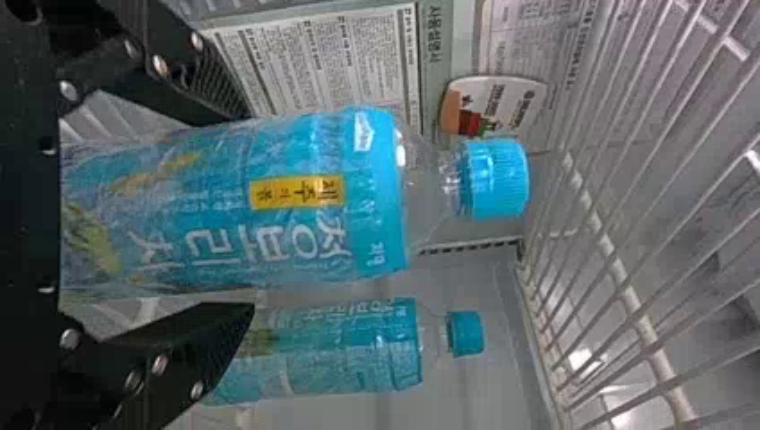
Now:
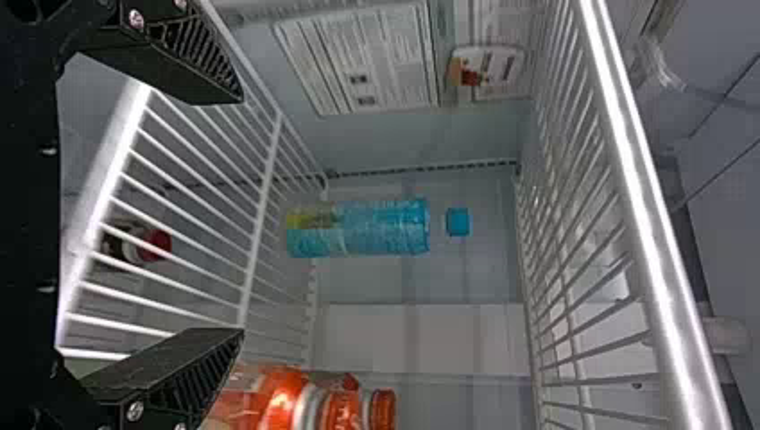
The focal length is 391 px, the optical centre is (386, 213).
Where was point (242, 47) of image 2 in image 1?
hidden
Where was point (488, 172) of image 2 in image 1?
[482, 257]
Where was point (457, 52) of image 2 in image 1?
[456, 85]
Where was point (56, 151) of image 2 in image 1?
on the gripper
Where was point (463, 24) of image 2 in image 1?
[465, 43]
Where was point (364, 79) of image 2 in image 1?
hidden
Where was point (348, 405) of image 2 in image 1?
out of view
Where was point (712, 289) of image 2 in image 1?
out of view
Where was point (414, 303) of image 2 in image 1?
out of view
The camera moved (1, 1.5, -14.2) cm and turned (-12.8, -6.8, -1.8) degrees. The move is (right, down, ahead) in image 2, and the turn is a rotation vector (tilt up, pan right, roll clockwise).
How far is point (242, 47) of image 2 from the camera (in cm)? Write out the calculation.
Match in image 1: hidden, so can't triangulate
Depth by eye ≈ 37.1 cm
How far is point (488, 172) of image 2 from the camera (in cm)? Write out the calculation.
Match in image 1: (482, 257)
Lens distortion: small
Without the rotation = (482, 257) rotated by (12.8, 6.8, 1.8) degrees = (533, 173)
Shift in x = 533 - 488 = 45 px
Pixels from centre = 533 - 386 = 147 px
Depth = (focal length × move right - pixels from centre × move ahead) / shift = (391 × 1 - 147 × (-14.2)) / 45 = (391 - (-2087.4)) / 45 = 2478.4 / 45 = 55.1 cm
